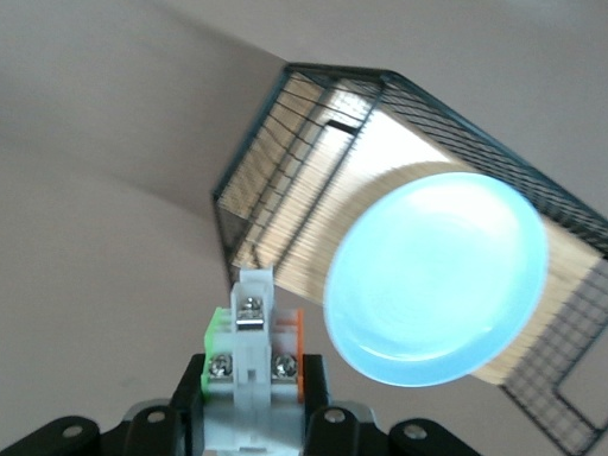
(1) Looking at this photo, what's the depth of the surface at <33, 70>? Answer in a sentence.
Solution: From the lens, the surface at <33, 70> is about 40.3 cm away.
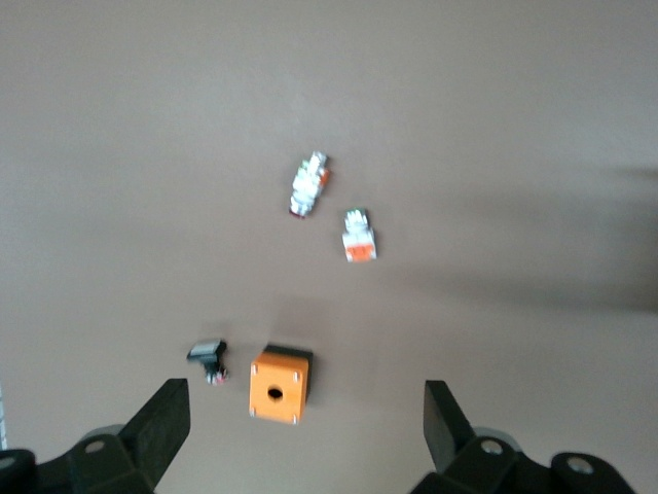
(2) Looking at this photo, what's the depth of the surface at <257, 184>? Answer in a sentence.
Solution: From the lens, the surface at <257, 184> is about 53.7 cm away.
